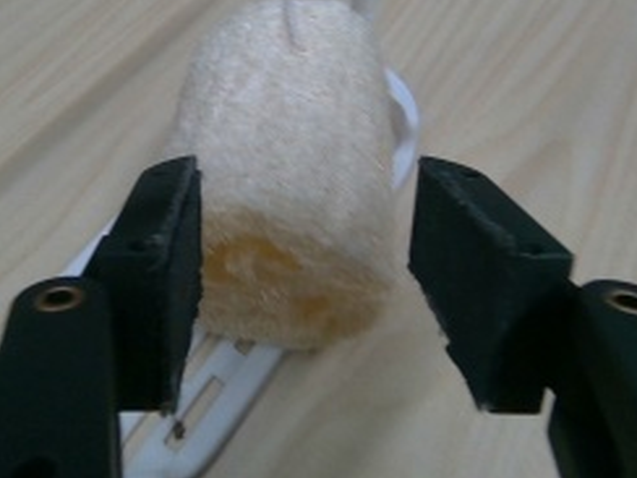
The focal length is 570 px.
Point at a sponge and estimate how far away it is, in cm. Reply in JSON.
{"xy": [283, 126], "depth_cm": 13.6}
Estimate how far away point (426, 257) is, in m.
0.098
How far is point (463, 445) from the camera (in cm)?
14.9
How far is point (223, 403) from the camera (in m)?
0.158
